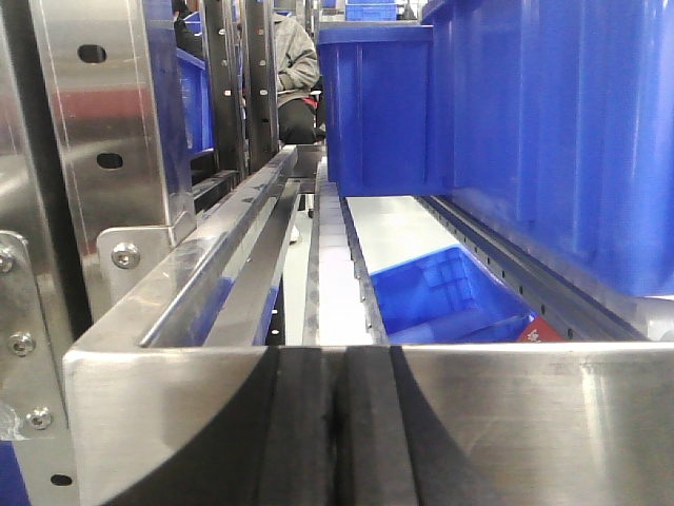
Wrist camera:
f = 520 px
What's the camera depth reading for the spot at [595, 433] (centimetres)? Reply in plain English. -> I'd say 16.3 centimeters.
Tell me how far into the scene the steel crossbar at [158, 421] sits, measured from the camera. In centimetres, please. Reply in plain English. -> About 16.2 centimeters.
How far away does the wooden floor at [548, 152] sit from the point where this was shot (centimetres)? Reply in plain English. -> I can't see the wooden floor here.
